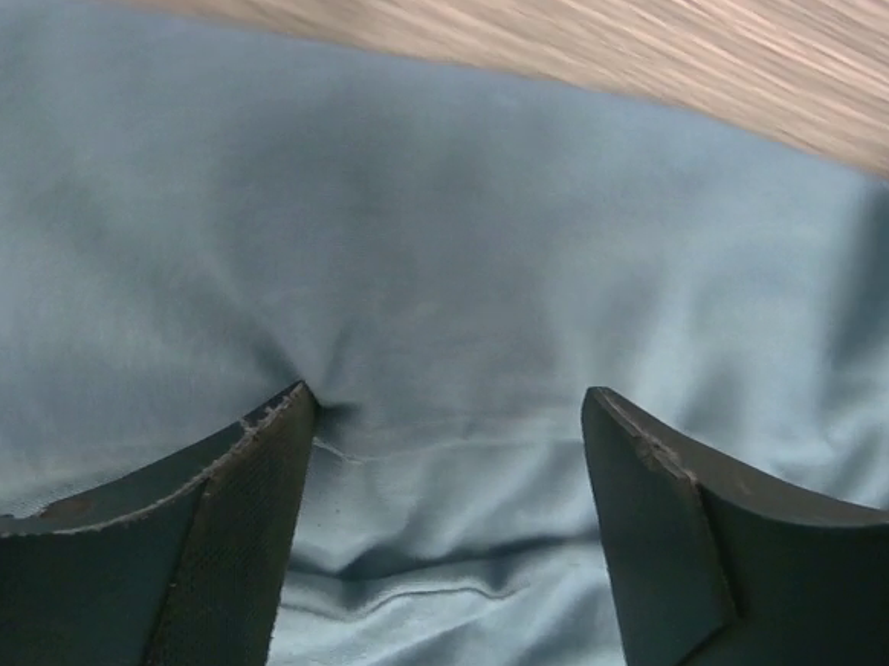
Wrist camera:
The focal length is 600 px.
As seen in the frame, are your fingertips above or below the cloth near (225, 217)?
below
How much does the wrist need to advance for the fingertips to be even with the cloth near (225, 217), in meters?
0.021 m
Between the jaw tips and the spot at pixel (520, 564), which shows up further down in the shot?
the spot at pixel (520, 564)
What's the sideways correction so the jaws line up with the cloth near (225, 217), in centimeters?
4.9 cm to the left
